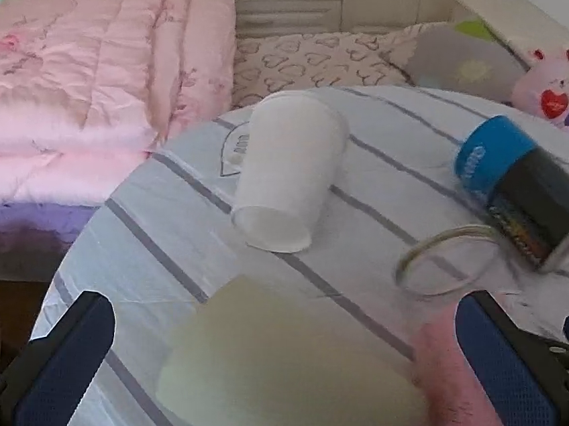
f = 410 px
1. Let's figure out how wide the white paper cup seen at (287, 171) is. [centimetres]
6.3 centimetres
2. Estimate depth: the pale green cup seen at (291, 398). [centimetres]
14.0 centimetres
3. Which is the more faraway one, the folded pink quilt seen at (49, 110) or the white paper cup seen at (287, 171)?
the folded pink quilt
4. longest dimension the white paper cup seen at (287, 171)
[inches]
4.3 inches
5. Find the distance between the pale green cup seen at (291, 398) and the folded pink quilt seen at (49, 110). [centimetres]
73.7 centimetres
